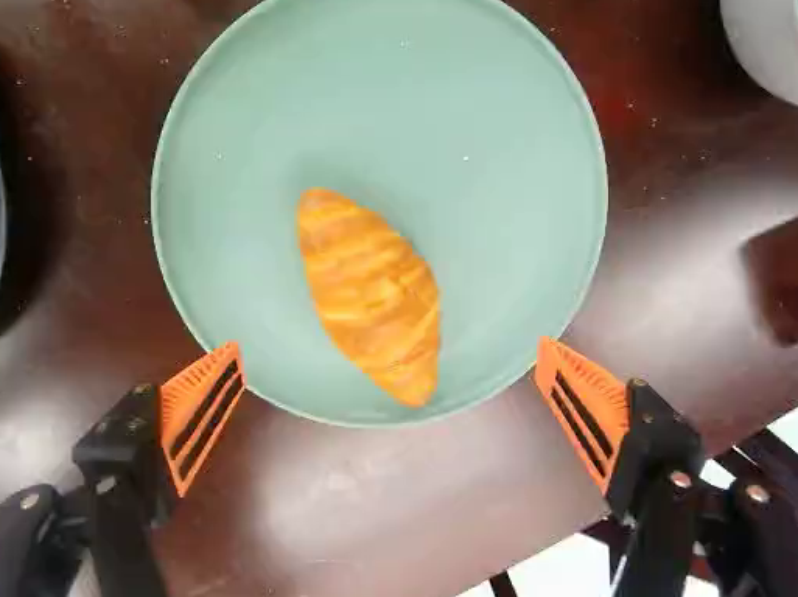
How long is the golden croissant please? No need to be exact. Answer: I make the golden croissant about 12 centimetres.
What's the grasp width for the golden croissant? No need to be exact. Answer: Looks like 6 centimetres.
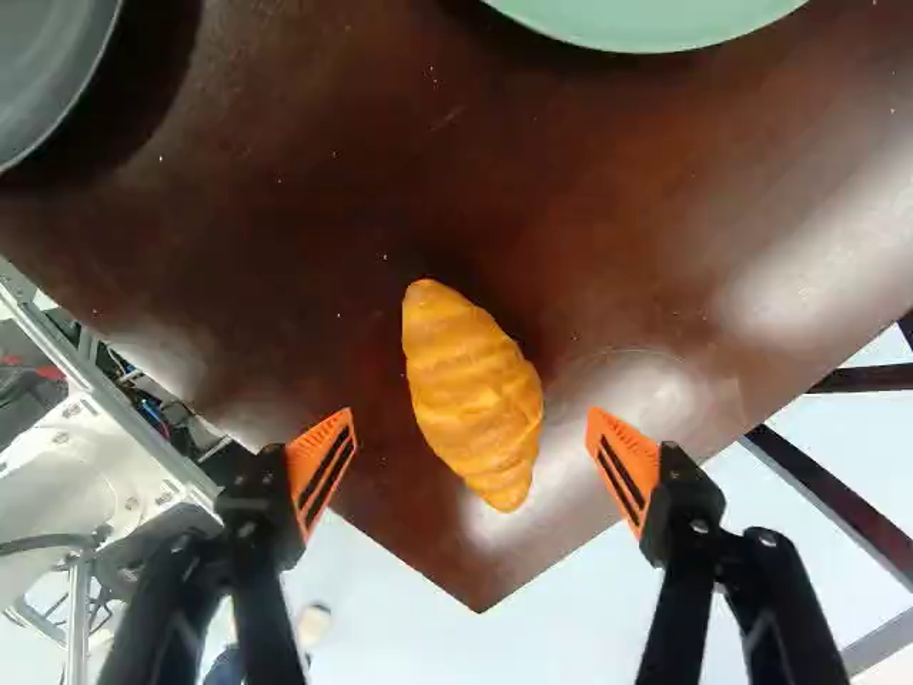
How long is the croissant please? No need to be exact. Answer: I make the croissant about 10 centimetres.
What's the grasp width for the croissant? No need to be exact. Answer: Looks like 7 centimetres.
